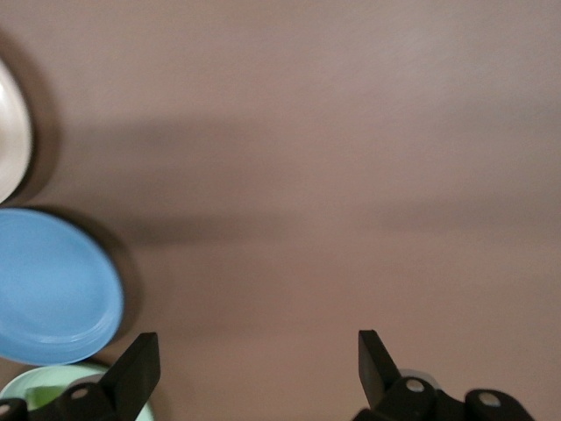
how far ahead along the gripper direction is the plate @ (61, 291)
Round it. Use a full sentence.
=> Counting only the direction the gripper points, the plate @ (61, 291) is ahead of the jaw tips by 23 centimeters.
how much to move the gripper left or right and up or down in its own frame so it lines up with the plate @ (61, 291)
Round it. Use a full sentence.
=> In the end effector's frame, pointing the fingers straight at the plate @ (61, 291) calls for a shift of 25 centimeters left and 6 centimeters down.
